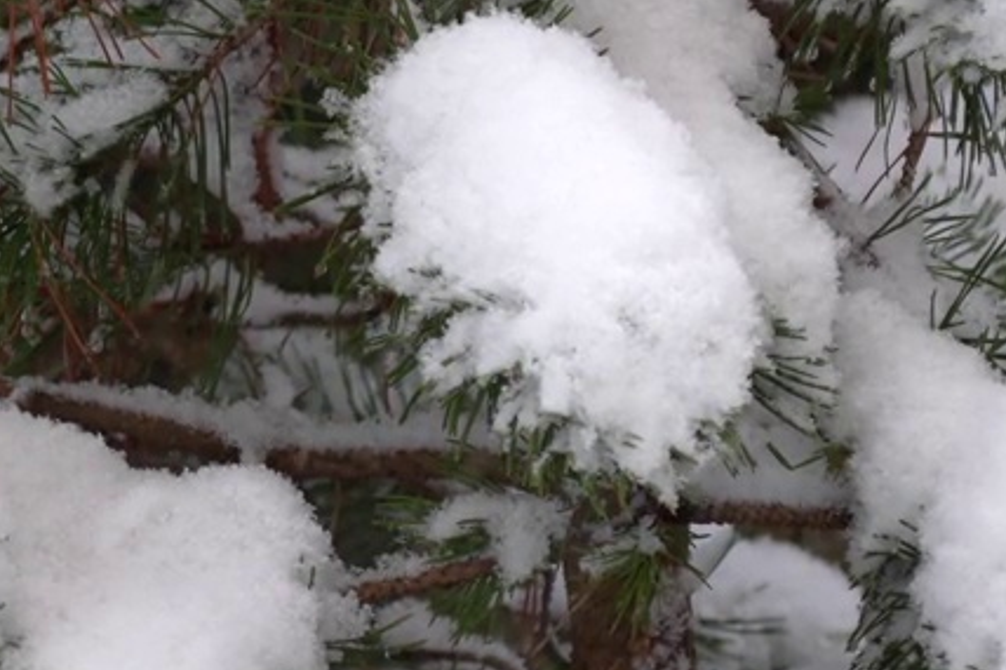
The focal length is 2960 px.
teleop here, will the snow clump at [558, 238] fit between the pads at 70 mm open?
No
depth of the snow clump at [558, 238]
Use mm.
Around 1166 mm
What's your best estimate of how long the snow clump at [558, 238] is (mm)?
Around 194 mm
